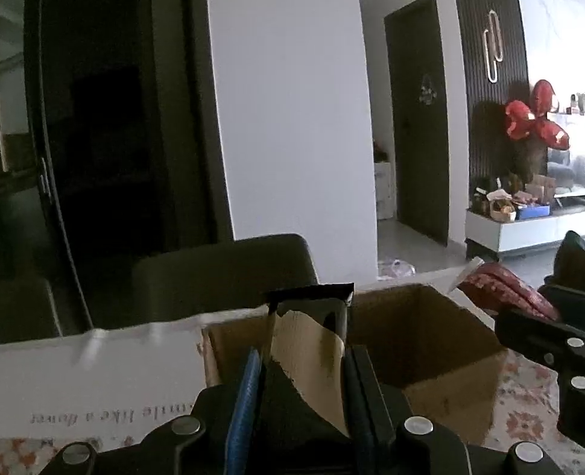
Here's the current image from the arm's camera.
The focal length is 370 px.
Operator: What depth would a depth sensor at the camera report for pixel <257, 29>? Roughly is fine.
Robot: 1.2 meters
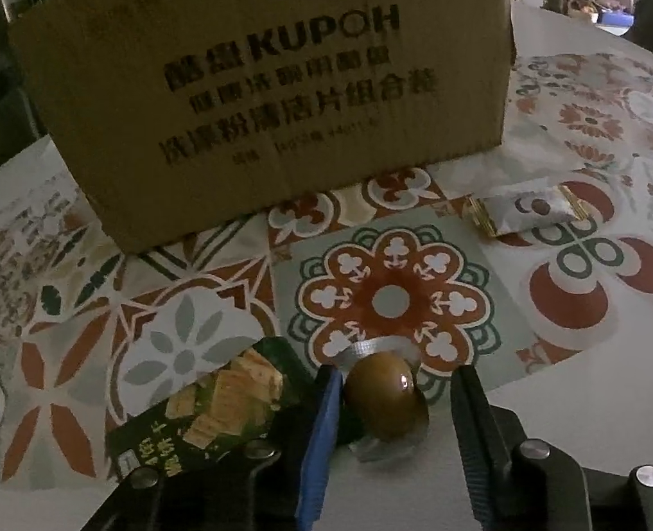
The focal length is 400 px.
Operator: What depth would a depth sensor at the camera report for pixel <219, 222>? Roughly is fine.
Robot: 0.2 meters
